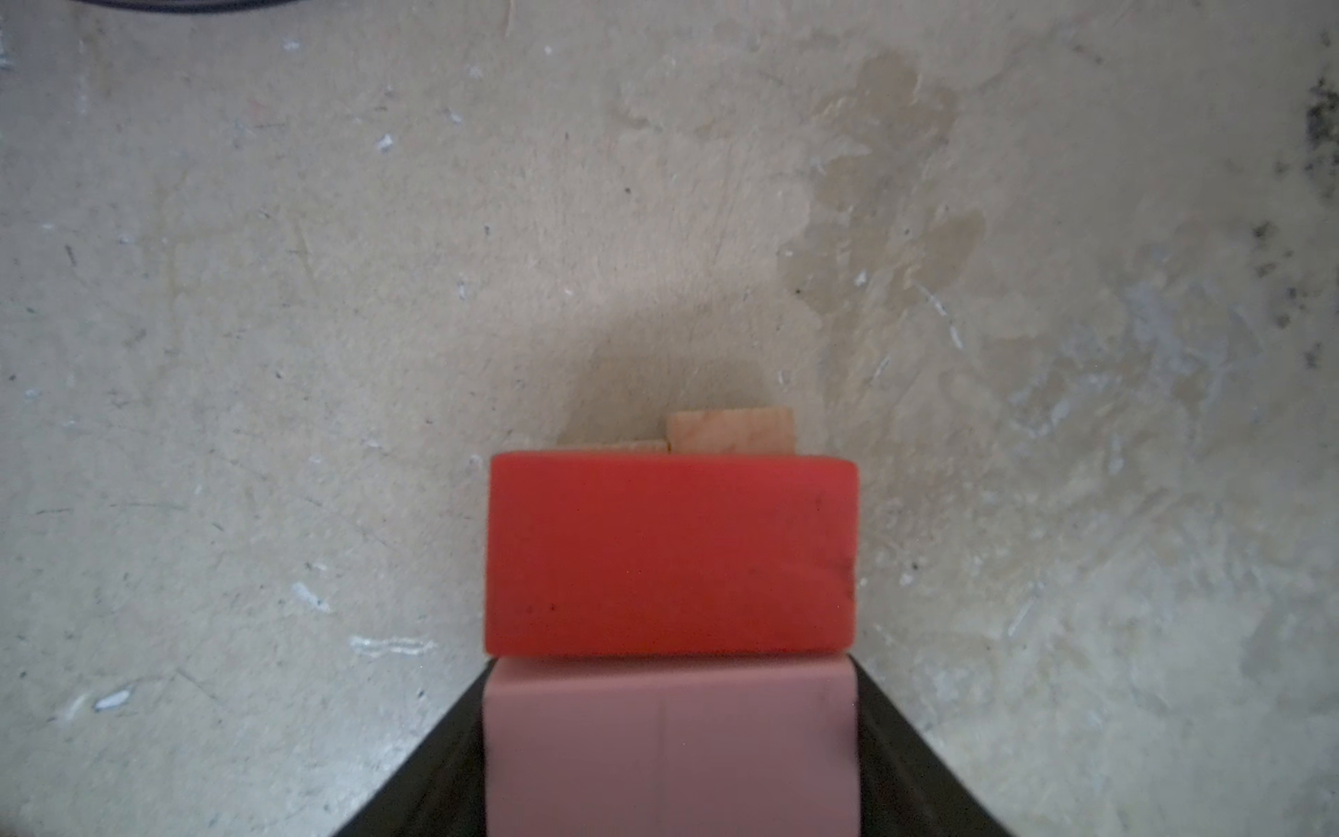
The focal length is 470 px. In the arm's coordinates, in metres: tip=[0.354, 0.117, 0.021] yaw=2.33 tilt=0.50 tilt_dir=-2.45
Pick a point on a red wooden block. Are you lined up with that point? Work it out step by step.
Red wooden block: pixel (670, 555)
Spot straight below the gripper: (662, 685)
Gap right in the picture ≈ 0.000 m
Gap up in the picture ≈ 0.029 m
Picture right, in the arm's axes = (cos(yaw), sin(yaw)) = (cos(2.33), sin(2.33)) = (-0.688, 0.725)
Picture up, in the arm's axes = (-sin(yaw), cos(yaw)) = (-0.725, -0.688)
Move = gap right × picture right + gap up × picture up = 0.000 × (-0.688, 0.725) + 0.029 × (-0.725, -0.688) = (-0.021, -0.020) m
Target = tip + move = (0.354, 0.117) + (-0.021, -0.020) = (0.333, 0.097) m
Distance to move = √((-0.021)² + (-0.020)²) = 0.029 m
Lined up (within 0.02 m)? 0.029 ≥ 0.02, so no
